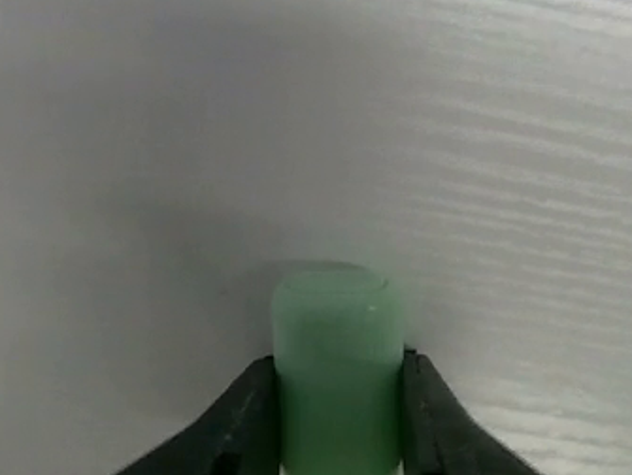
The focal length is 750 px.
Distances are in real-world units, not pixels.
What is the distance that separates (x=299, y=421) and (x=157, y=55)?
70 mm

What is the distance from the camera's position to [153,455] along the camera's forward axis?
3.77 inches

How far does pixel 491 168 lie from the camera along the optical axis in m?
0.14

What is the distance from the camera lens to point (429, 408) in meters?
0.11

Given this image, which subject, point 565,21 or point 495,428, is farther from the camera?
point 495,428

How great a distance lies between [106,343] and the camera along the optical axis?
0.15m

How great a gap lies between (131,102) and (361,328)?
57 mm

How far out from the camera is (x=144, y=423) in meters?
0.15

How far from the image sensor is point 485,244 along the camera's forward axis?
0.14m

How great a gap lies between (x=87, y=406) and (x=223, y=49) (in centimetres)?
7.5

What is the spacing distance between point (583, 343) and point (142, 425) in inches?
3.55

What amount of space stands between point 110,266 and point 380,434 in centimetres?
6.0

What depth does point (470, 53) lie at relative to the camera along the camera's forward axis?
131 mm

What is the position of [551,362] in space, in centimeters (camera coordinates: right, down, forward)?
(4.7, 2.5, 14.5)

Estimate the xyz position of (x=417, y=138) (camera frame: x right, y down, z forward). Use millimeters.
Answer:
(19, -18, 135)

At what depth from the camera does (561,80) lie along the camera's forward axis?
13.1 centimetres

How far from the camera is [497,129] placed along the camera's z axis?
134 mm

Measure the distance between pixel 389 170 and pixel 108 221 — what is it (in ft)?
0.17

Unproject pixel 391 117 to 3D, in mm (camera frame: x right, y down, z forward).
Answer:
(14, -21, 134)

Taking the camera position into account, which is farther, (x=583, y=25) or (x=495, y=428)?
(x=495, y=428)

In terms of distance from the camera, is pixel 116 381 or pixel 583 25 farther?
pixel 116 381
